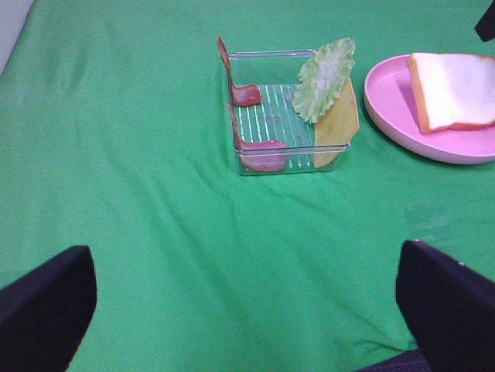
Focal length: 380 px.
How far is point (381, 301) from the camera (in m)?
0.368
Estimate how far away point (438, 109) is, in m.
0.506
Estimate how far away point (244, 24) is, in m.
0.676
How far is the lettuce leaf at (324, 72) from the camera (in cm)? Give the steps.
True span ≈ 11.6 cm
Edges: (301, 117), (344, 37)
Apparent span = √((344 − 301)² + (117 − 37)²) = 91 px
Distance = focal length × true span ÷ apparent span = 380 × 11.6 ÷ 91 = 48.4 cm
